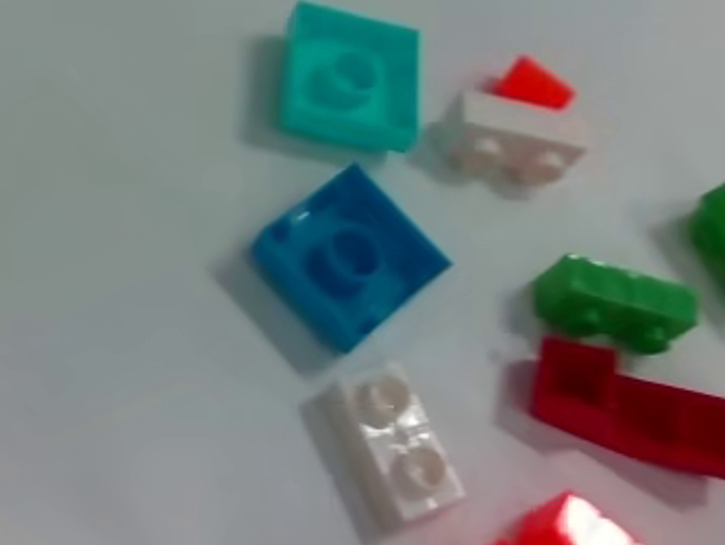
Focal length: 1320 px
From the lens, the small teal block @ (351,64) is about 320 mm away.
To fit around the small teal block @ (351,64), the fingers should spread 33 mm.
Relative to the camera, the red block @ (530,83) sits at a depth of 325 mm.
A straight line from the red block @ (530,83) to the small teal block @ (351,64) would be 45 mm long.
